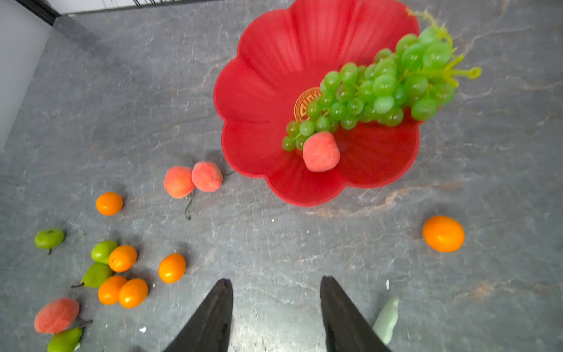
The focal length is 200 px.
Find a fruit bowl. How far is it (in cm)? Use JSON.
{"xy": [300, 42], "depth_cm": 28.0}
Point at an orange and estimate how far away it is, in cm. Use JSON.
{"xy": [442, 230], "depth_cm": 19.0}
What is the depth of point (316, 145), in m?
0.217
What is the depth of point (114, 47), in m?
0.409
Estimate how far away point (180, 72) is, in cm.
35.1
